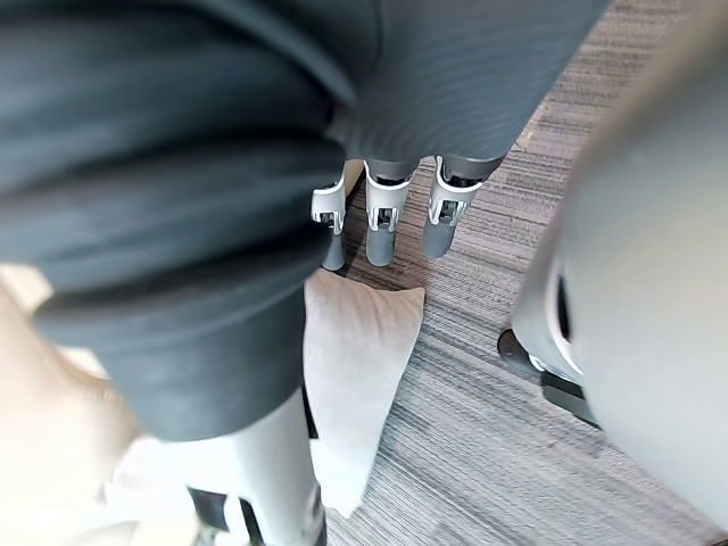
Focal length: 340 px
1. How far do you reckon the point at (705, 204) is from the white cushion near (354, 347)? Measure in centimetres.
Looks like 44.9 centimetres.
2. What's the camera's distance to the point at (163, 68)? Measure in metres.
0.040 metres, roughly.
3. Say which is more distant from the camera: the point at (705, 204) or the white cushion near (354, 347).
It's the white cushion near (354, 347).
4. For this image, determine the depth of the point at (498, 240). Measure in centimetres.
Estimated at 56.5 centimetres.
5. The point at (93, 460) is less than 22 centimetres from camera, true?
Nope.
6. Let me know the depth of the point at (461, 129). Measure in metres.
Depth: 0.082 metres.
